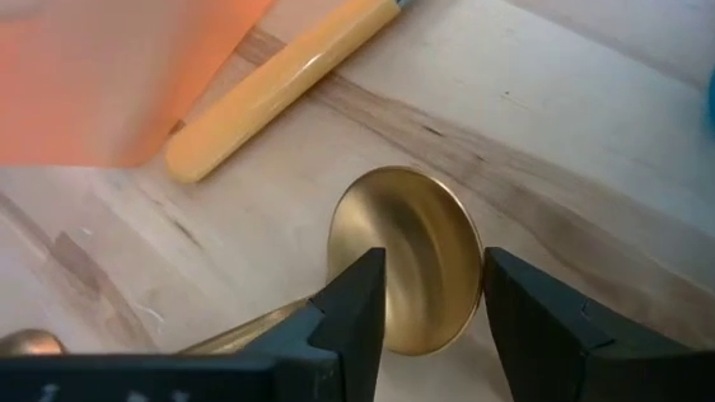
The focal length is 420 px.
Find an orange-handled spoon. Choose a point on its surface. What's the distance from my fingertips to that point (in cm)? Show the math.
Where the fingertips would meet: pixel (444, 268), depth ≈ 10.9 cm
Orange-handled spoon: pixel (286, 68), depth ≈ 13.3 cm
Ahead = object depth − fingertip depth = 13.3 − 10.9 = 2.4 cm
Right of the fingertips ≈ -4.8 cm
Down from the fingertips ≈ -6.0 cm
Distance = √(ahead² + right² + down²) = √(2.4² + (-4.8)² + (-6.0)²) = 8.0 cm
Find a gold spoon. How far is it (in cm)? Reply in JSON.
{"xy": [407, 258], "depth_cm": 10.8}
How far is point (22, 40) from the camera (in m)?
0.110
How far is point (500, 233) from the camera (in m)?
0.116
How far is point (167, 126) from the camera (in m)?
0.152
